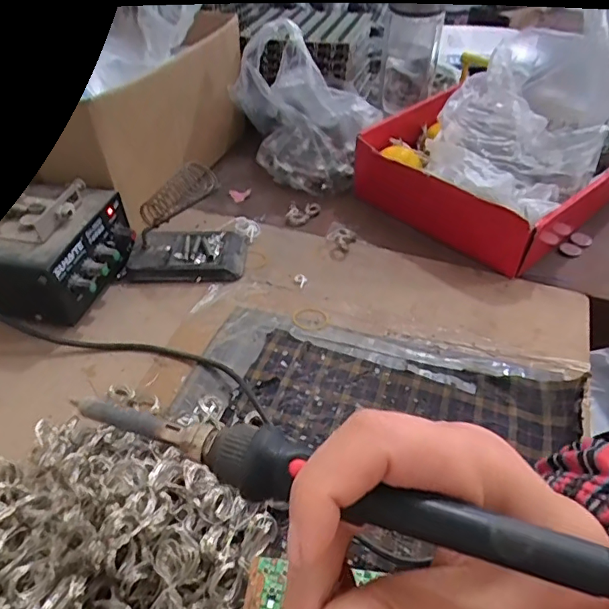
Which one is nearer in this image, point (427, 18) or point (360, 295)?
point (360, 295)

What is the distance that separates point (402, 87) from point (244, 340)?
0.41 meters

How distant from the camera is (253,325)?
43.5 cm

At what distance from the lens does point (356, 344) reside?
0.42 meters

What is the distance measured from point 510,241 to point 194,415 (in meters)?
0.31

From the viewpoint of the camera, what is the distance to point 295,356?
16.18 inches

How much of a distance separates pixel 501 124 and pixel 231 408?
0.40 meters

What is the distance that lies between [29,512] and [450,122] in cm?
50.8

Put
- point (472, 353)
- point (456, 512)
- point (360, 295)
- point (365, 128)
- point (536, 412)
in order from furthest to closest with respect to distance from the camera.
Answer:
point (365, 128) > point (360, 295) > point (472, 353) > point (536, 412) > point (456, 512)

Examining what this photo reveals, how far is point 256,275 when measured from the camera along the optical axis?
48.3cm

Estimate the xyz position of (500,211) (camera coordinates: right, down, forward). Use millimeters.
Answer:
(171, -81, 445)

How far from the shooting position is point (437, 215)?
1.625 feet

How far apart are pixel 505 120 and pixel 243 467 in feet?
1.61

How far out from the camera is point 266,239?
0.53 meters

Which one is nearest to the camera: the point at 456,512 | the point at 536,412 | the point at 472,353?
the point at 456,512

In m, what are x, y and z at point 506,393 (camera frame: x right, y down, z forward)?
(0.150, 0.066, 0.378)

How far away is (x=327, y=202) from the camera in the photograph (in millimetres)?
586

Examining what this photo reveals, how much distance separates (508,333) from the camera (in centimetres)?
43.0

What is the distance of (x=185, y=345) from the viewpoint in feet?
1.38

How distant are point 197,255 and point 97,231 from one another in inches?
3.59

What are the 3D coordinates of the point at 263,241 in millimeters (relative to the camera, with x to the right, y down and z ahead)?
(-42, -65, 525)

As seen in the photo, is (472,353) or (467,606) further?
(472,353)

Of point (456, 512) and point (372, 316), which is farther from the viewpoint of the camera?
point (372, 316)
